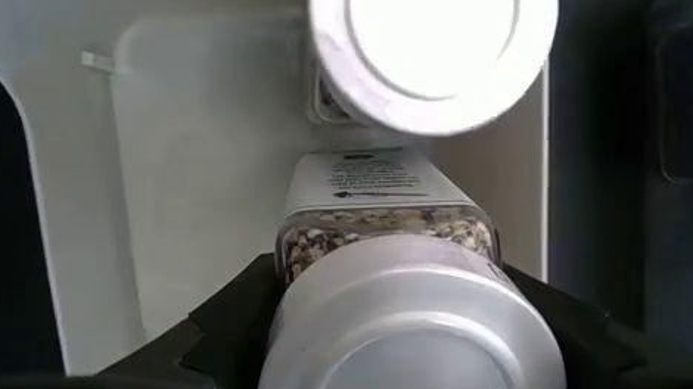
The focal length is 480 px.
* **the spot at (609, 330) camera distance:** 7.1 cm
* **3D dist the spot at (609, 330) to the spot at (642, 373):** 1.2 cm
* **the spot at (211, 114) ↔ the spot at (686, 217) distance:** 20.1 cm
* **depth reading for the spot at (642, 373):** 6.0 cm
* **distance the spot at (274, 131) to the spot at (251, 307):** 12.8 cm
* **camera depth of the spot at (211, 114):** 19.5 cm
